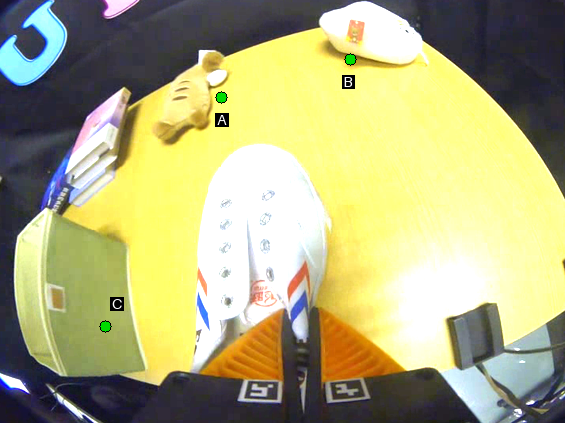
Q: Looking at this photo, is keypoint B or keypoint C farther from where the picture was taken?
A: keypoint B
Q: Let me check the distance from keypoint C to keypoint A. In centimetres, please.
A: 52.5 centimetres
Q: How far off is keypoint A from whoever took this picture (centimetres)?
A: 48.6 centimetres
